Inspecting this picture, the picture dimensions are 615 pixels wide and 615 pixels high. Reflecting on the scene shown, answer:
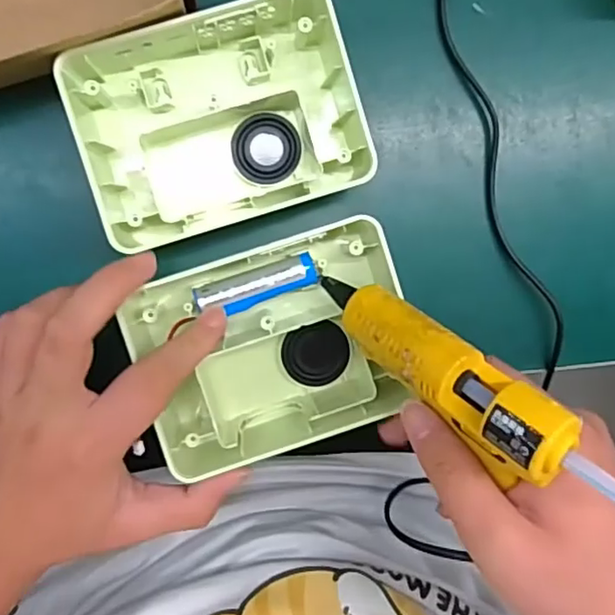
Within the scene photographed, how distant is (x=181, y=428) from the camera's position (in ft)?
1.162

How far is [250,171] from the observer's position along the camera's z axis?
336 mm

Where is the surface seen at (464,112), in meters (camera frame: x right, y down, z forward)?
(0.092, -0.115, 0.352)

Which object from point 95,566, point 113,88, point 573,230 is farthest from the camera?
point 95,566

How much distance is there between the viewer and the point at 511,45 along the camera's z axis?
0.349 m

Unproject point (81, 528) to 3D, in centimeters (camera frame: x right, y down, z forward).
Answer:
(-11.0, 10.7, 30.1)

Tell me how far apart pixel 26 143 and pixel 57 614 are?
1.007 feet

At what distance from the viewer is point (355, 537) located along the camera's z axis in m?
0.394

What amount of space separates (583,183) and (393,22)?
149 millimetres

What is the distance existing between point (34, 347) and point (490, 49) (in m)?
0.294

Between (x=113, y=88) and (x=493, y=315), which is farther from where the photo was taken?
(x=493, y=315)

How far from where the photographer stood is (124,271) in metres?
0.287

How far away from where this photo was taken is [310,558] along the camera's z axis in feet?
1.209

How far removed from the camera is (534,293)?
0.367 m

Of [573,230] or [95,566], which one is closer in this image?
[573,230]

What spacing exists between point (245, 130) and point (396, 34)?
0.348 ft

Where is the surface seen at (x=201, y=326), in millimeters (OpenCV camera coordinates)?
(-56, 10, 317)

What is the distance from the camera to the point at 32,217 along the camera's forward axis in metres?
0.333

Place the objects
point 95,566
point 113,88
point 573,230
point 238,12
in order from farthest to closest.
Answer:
point 95,566, point 573,230, point 113,88, point 238,12

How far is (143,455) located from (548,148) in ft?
0.946

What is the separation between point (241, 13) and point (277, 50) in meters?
0.042

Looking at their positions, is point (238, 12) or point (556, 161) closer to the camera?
point (238, 12)

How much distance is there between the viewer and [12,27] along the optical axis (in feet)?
1.126
